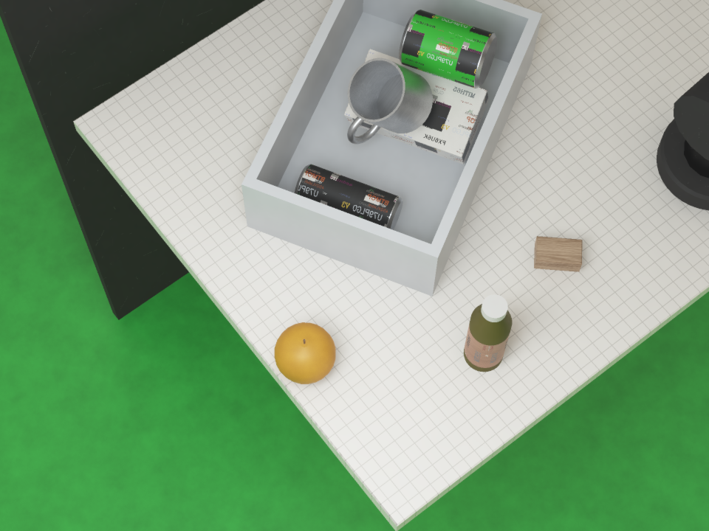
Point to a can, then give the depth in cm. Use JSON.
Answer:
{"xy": [447, 49], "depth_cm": 185.3}

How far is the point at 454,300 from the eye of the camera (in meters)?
1.878

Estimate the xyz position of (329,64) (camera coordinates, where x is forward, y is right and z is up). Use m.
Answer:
(1.969, -0.034, 0.270)

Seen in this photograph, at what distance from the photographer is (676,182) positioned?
1.915 meters

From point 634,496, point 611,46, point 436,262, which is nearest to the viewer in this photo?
point 436,262

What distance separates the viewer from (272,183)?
1.903 meters

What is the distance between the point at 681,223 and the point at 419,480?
19.45 inches

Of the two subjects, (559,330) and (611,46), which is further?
(611,46)

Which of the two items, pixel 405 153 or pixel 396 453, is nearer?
pixel 396 453

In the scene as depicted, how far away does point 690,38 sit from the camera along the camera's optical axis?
2043mm

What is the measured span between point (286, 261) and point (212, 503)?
3.035ft

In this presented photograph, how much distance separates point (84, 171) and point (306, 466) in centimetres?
74.1

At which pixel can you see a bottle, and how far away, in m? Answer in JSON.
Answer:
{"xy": [487, 334], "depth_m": 1.734}

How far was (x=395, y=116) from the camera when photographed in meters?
1.824

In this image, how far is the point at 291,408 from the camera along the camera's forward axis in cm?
276.9

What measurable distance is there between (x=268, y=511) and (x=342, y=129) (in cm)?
96.4

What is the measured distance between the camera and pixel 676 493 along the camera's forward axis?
8.877ft

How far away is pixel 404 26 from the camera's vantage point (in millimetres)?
2044

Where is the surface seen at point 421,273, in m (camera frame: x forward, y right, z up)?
(1.830, 0.083, -0.010)
